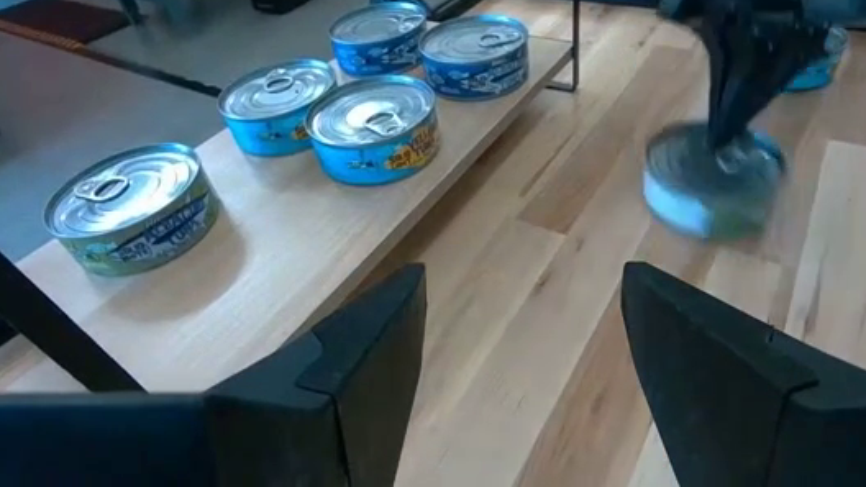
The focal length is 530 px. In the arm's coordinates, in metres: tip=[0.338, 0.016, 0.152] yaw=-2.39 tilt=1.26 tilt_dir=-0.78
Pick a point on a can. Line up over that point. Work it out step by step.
Can: pixel (130, 213)
Going straight down, the gripper lands: below the picture
Offset right in the picture ≈ -0.212 m
Offset up in the picture ≈ 0.145 m
Picture right, in the arm's axes = (cos(yaw), sin(yaw)) = (cos(-2.39), sin(-2.39)) = (-0.731, -0.683)
Picture up, in the arm's axes = (-sin(yaw), cos(yaw)) = (0.683, -0.731)
Move = offset right × picture right + offset up × picture up = -0.212 × (-0.731, -0.683) + 0.145 × (0.683, -0.731) = (0.254, 0.039) m
New position = tip + move = (0.338, 0.016) + (0.254, 0.039) = (0.592, 0.055) m
Distance to move = √(0.254² + 0.039²) = 0.257 m
Lined up already (within 0.02 m)? 0.257 ≥ 0.02, so no
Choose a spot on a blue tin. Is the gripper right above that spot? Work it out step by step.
Blue tin: pixel (266, 102)
Going straight down, the gripper lands: below the picture
Offset right in the picture ≈ -0.172 m
Offset up in the picture ≈ 0.259 m
Picture right, in the arm's axes = (cos(yaw), sin(yaw)) = (cos(-2.39), sin(-2.39)) = (-0.731, -0.683)
Picture up, in the arm's axes = (-sin(yaw), cos(yaw)) = (0.683, -0.731)
Move = offset right × picture right + offset up × picture up = -0.172 × (-0.731, -0.683) + 0.259 × (0.683, -0.731) = (0.303, -0.072) m
New position = tip + move = (0.338, 0.016) + (0.303, -0.072) = (0.641, -0.056) m
Distance to move = √(0.303² + (-0.072)²) = 0.311 m
Lined up (within 0.02 m)? 0.311 ≥ 0.02, so no
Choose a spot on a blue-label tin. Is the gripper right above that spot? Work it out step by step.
Blue-label tin: pixel (473, 46)
Going straight down, the gripper lands: below the picture
Offset right in the picture ≈ -0.026 m
Offset up in the picture ≈ 0.315 m
Picture right, in the arm's axes = (cos(yaw), sin(yaw)) = (cos(-2.39), sin(-2.39)) = (-0.731, -0.683)
Picture up, in the arm's axes = (-sin(yaw), cos(yaw)) = (0.683, -0.731)
Move = offset right × picture right + offset up × picture up = -0.026 × (-0.731, -0.683) + 0.315 × (0.683, -0.731) = (0.234, -0.213) m
New position = tip + move = (0.338, 0.016) + (0.234, -0.213) = (0.572, -0.197) m
Distance to move = √(0.234² + (-0.213)²) = 0.316 m
Lined up (within 0.02 m)? 0.316 ≥ 0.02, so no
